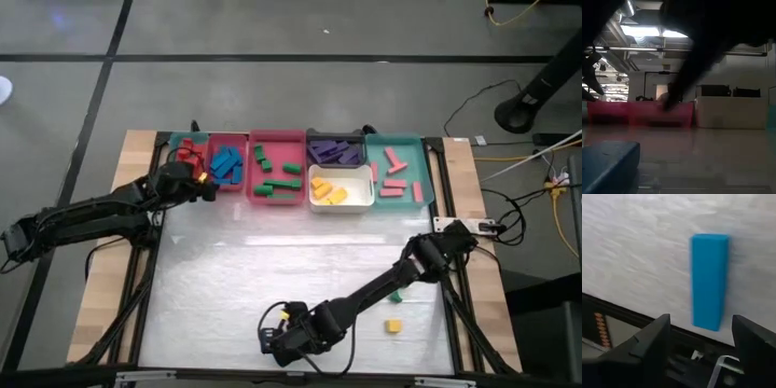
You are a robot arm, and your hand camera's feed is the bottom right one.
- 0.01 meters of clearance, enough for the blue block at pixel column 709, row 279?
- No
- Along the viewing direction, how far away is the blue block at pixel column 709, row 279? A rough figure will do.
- Around 0.13 meters
